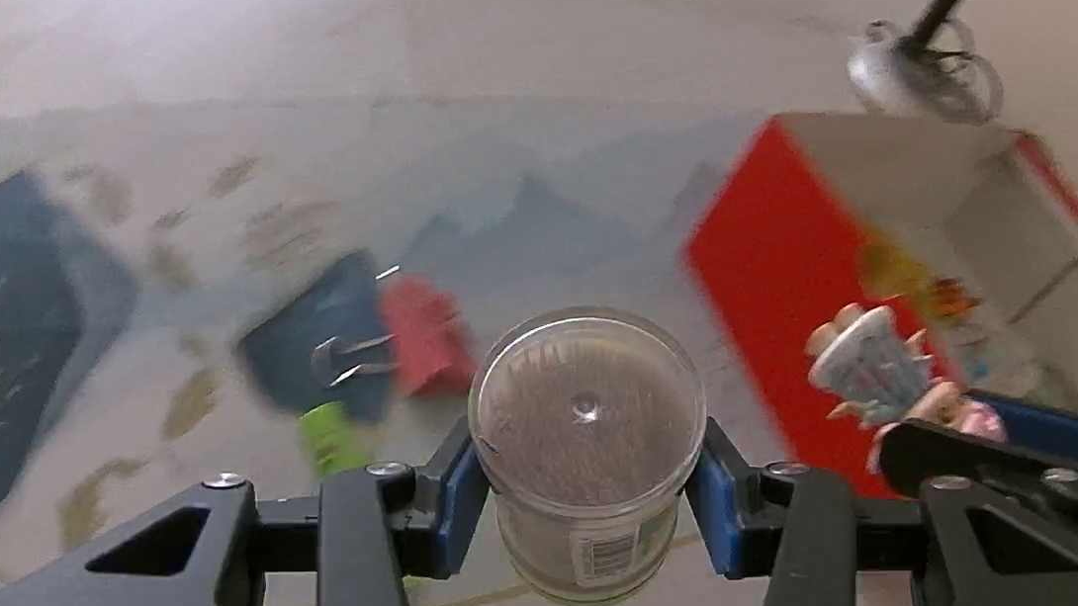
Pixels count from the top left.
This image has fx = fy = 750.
If a tool must reach the pig figurine at (877, 365) from the side not facing the red binder clip at (422, 335), is that right or left, from the camera's view?
Right.
A robot ignoring depth compares the image sizes of the pig figurine at (877, 365) and the red binder clip at (422, 335). Would it overestimate or underestimate the true size of the red binder clip at (422, 335) relative to the pig figurine at (877, 365)?
Underestimate.
Does a leftward nudge carry the pig figurine at (877, 365) toward the centre or away from the centre of the image?
Toward the centre.
If the robot turned its wrist camera as little as possible so that the red storage box at (778, 241) just slipped out of view, would it turn left or right?
Left.
With x growing to the right, is centre_x minus the red storage box at (778, 241)'s x less than zero?
Yes.
